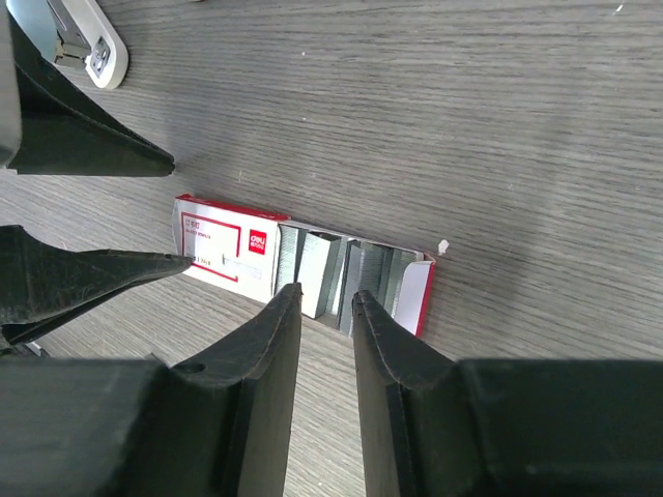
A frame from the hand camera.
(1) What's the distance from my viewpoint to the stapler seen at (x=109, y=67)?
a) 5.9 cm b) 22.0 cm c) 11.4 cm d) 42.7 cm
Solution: b)
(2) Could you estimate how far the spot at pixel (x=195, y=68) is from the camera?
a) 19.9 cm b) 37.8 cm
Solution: a)
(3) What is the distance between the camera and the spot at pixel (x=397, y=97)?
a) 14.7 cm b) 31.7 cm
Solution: a)
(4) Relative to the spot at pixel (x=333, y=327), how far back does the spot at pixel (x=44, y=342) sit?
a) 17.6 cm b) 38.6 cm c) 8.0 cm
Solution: a)
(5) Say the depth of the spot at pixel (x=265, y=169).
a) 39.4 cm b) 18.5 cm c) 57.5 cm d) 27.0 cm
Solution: b)
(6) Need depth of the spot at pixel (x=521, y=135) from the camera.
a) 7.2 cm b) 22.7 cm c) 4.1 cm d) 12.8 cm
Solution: d)
